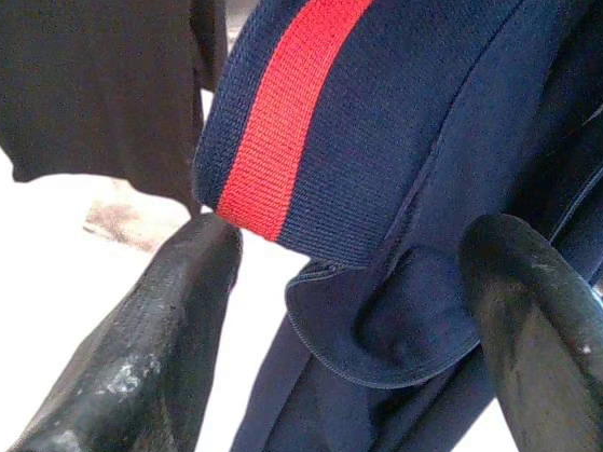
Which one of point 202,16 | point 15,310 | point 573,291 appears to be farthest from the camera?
point 15,310

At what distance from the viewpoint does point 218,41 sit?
57.4cm

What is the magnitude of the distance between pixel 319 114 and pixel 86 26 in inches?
25.02

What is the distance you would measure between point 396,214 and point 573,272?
3.5cm

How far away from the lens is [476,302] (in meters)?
0.091

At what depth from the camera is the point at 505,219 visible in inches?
3.60

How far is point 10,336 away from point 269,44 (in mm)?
893

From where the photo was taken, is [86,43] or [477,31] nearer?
[477,31]

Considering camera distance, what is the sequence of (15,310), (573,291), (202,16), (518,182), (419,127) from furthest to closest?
(15,310) > (202,16) > (518,182) > (419,127) > (573,291)

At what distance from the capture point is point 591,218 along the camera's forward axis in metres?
0.112

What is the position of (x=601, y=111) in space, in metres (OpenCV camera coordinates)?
(0.076, -0.029, 0.106)

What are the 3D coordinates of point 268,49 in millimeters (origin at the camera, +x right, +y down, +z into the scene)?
(-6, -30, 74)

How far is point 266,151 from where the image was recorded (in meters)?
0.078

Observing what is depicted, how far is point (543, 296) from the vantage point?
0.220ft

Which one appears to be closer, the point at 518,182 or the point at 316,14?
the point at 316,14

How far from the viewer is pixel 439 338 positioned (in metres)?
0.118

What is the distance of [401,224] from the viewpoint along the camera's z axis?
9.8cm

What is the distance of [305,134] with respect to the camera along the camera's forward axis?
0.260 ft

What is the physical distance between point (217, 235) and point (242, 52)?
3.2cm

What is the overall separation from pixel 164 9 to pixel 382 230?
56.1 cm

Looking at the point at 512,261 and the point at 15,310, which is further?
the point at 15,310

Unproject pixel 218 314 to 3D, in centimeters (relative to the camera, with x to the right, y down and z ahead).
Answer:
(-1.5, 1.6, 7.9)

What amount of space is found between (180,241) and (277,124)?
27 mm
